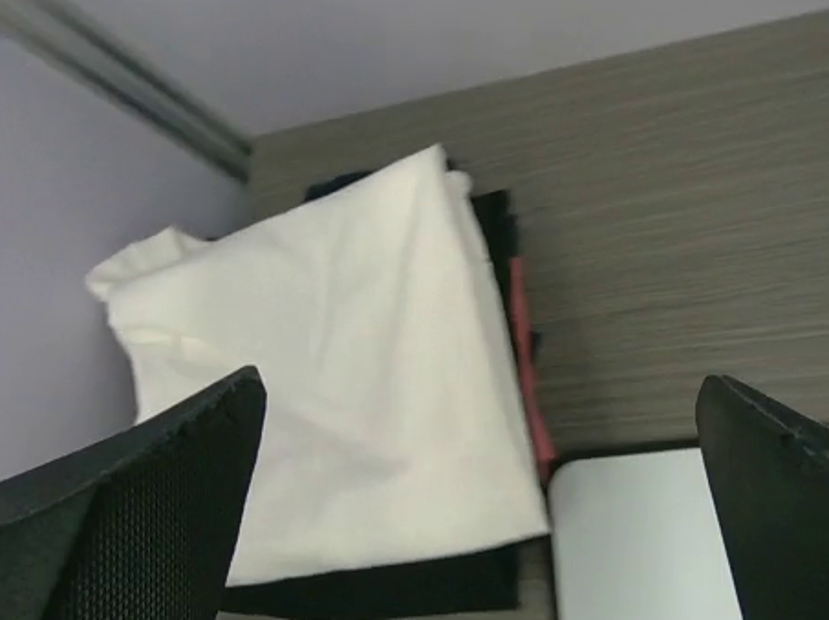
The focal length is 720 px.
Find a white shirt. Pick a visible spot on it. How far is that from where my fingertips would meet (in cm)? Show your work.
Where the fingertips would meet: at (488, 386), depth: about 14.9 cm
White shirt: at (339, 386), depth: about 39.1 cm
Ahead = object depth - fingertip depth = 39.1 - 14.9 = 24.2 cm
Right of the fingertips: about -8.7 cm
Down from the fingertips: about 3.0 cm
Straight-line distance = sqrt(ahead^2 + right^2 + down^2) = sqrt(24.2^2 + (-8.7)^2 + 3.0^2) = 25.9 cm
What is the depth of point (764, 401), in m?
0.126
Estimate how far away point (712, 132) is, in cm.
46.3
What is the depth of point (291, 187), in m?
0.561
